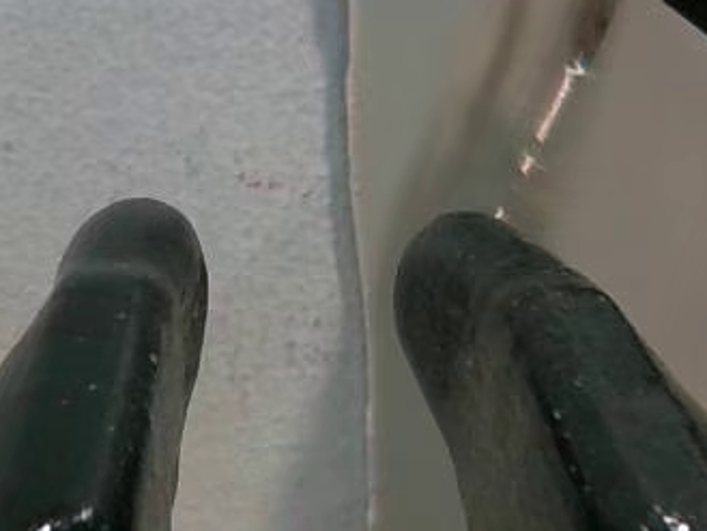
[request] Which one's further back, the point at (422, 117) or the point at (469, 299)?
[reply] As for the point at (422, 117) and the point at (469, 299), the farther away is the point at (422, 117).
[request] Quick one: depth of the point at (521, 67) (centimetres)?
[reply] The distance between the camera and the point at (521, 67) comes out to 17.0 cm.
[request] distance from camera to the point at (306, 256) (centimetres)?
[reply] The depth of the point at (306, 256) is 17.7 cm.
[request] Range to the point at (439, 84) (centimetres)?
[reply] Relative to the camera, the point at (439, 84) sits at a depth of 16.8 cm.
[request] depth from camera for the point at (411, 198)
Report lengths in centimetres.
[reply] From the lens, the point at (411, 198) is about 17.7 cm away.
[request] How far does the point at (293, 231) lie from the point of view of this shot (centimetres)?
[reply] The point at (293, 231) sits 17.5 cm from the camera.
